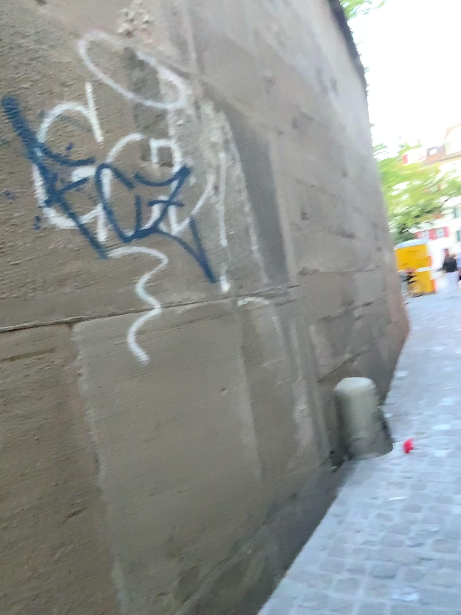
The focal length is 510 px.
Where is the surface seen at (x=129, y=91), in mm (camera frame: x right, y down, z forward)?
(-348, -731, 1789)

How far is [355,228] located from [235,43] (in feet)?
6.56

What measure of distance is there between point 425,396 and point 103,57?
3.55m

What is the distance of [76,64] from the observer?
150 cm

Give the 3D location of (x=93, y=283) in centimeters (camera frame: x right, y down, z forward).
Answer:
(-38, -5, 145)

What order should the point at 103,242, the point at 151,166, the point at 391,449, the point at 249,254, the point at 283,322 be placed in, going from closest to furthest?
the point at 103,242
the point at 151,166
the point at 249,254
the point at 283,322
the point at 391,449

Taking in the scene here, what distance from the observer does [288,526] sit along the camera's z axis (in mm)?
2248

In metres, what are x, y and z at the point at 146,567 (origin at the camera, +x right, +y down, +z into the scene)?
(-0.24, 0.76, 1.46)

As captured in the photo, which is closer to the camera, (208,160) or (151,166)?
(151,166)

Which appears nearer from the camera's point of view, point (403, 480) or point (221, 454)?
point (221, 454)

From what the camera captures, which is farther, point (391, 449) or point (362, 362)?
point (362, 362)

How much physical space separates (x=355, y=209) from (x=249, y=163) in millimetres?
1964

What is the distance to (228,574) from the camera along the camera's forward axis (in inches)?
73.4

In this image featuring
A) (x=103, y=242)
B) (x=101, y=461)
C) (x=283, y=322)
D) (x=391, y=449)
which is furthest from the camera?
(x=391, y=449)

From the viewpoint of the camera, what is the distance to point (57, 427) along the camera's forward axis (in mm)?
1260

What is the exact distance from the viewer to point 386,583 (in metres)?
1.93

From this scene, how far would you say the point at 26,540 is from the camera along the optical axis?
1147mm

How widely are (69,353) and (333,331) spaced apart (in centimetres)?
244

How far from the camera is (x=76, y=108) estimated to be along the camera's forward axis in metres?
1.49

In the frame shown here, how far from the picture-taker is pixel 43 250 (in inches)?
51.1

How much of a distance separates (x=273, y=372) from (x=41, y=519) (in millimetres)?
1299

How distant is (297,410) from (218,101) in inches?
58.9

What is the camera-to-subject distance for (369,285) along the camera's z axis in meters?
4.12
